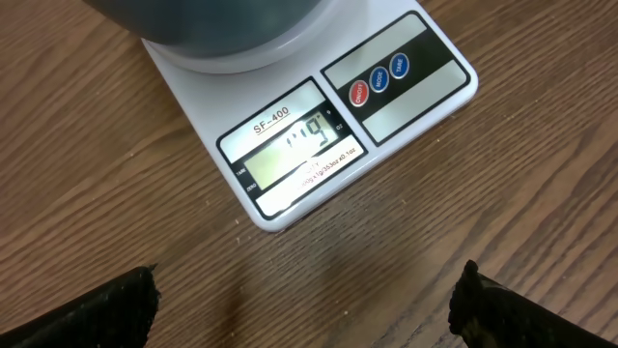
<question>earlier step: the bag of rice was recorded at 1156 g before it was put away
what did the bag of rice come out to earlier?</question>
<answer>the bag of rice was recorded at 1156 g.</answer>
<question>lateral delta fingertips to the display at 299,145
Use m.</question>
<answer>0.005 left</answer>
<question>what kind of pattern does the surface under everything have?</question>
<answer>it has a brown wood grain pattern with darker streaks.</answer>
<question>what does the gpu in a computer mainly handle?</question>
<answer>graphics processing</answer>
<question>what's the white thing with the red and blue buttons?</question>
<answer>a digital kitchen scale</answer>
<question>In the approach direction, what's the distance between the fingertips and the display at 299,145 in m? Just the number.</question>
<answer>0.094</answer>
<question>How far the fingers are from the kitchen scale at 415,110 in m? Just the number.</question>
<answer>0.122</answer>
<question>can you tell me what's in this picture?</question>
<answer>a white digital kitchen scale with a dark grey rounded container on it sits on a brown wood-grain surface, with two black gripper tips at the bottom edges.</answer>
